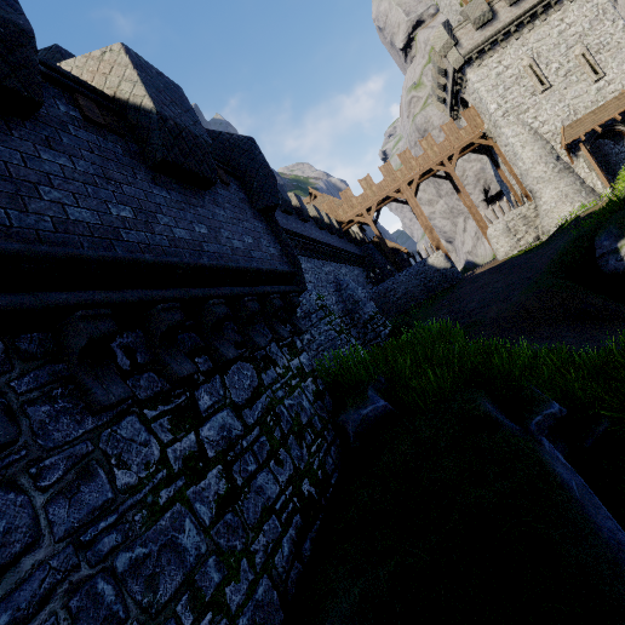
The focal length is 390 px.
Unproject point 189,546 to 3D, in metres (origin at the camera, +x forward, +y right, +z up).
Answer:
(3.62, -1.09, -2.08)

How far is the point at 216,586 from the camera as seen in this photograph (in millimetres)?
3648

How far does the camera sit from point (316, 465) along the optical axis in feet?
20.5

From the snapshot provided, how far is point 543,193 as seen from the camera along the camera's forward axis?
26966 mm

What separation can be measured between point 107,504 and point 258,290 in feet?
13.1

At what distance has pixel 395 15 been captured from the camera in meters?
74.3

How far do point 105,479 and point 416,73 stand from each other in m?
83.3

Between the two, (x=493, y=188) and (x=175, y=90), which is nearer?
(x=175, y=90)

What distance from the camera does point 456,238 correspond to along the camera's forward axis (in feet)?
225

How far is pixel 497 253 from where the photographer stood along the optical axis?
1213 inches

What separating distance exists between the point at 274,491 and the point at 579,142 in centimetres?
3195

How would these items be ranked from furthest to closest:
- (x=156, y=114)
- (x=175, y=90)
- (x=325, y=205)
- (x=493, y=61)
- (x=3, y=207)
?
(x=325, y=205)
(x=493, y=61)
(x=175, y=90)
(x=156, y=114)
(x=3, y=207)

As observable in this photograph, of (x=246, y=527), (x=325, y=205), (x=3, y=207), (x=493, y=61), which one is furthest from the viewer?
(x=325, y=205)

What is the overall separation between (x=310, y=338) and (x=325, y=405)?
27.3ft

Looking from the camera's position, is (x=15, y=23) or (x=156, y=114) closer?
(x=15, y=23)

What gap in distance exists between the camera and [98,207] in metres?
4.06

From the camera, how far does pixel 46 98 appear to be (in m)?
4.22

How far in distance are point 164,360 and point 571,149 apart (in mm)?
32012

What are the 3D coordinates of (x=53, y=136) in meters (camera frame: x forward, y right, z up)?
(4.02, -2.62, 1.80)

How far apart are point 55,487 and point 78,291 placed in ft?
5.14

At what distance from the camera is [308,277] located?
21.4m

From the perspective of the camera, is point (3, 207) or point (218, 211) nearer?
point (3, 207)

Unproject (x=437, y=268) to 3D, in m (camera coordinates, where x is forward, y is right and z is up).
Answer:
(31.83, 10.57, 3.75)
